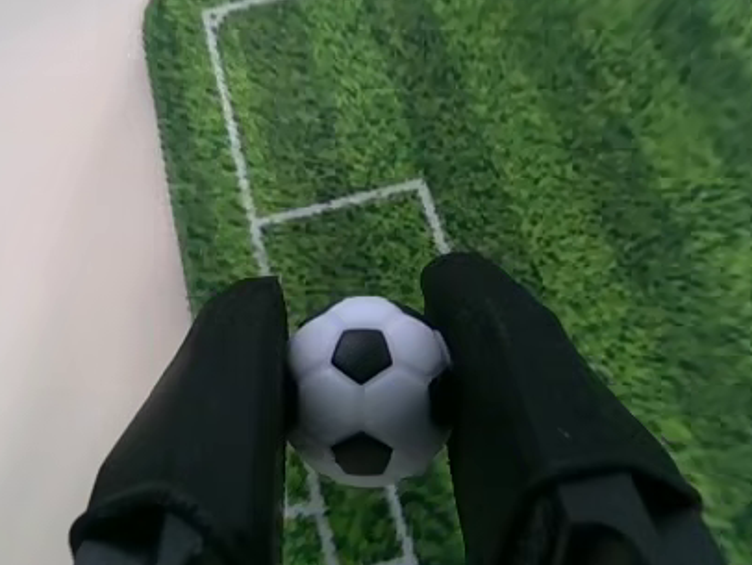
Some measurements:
### Tell me if the soccer ball at (x=369, y=388) would slide into a 3 centimeters opening without touching the sides. (Y/N)
Y

### Figure out the length of the soccer ball at (x=369, y=388). A rough figure will do.
2 centimeters

